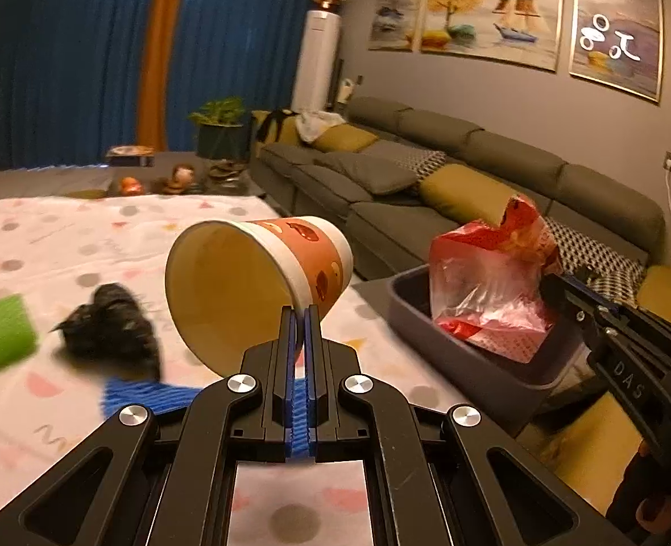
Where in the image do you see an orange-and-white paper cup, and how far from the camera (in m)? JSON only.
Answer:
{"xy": [259, 284], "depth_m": 0.166}

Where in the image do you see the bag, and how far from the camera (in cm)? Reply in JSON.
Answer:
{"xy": [491, 284], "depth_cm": 21.2}

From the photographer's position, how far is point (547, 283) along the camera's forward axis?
0.19 metres

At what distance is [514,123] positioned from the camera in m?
1.84

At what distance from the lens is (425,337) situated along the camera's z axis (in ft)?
1.17

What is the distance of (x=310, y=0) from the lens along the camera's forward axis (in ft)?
9.13

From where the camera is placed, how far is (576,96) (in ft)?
4.75

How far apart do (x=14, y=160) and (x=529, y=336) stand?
143.04 inches

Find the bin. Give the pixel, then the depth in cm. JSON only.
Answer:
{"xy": [463, 354], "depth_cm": 31.3}

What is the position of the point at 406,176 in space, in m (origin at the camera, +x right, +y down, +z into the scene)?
(0.419, -0.544, 1.922)

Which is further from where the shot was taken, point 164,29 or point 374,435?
point 164,29

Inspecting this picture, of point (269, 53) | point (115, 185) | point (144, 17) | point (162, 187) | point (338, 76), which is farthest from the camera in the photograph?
point (338, 76)

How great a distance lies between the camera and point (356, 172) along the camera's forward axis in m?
1.99

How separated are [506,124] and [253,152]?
1993mm

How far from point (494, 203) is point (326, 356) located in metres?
1.73

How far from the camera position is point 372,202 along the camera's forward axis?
1749mm

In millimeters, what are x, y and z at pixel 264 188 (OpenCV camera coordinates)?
(-550, -655, 2617)

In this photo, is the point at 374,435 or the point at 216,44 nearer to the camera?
the point at 374,435

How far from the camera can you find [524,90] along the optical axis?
172.5cm

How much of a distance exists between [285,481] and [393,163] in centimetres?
204.3
